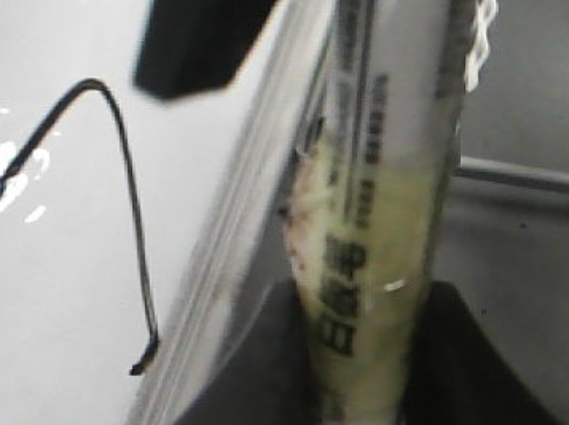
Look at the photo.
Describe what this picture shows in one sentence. A blurry close-up shows a pale, tube-shaped marker with dark Chinese lettering in front of dark gripper fingers, beside a shiny white surface with a bent black line on it and a grey area to the right.
Which has the lower depth value, the spot at 58,207 or the grey marker at 400,86? That would be the grey marker at 400,86.
How far off is the spot at 357,164 from the grey marker at 400,86? In cm, please. The distance is about 1.0 cm.
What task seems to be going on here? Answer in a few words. handling a whiteboard marker
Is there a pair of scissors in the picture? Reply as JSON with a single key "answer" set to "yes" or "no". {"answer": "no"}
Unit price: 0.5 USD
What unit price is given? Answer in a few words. 0.5 USD
How much distance separates the camera from the spot at 340,23? In cm, please. That's 7.3 cm.
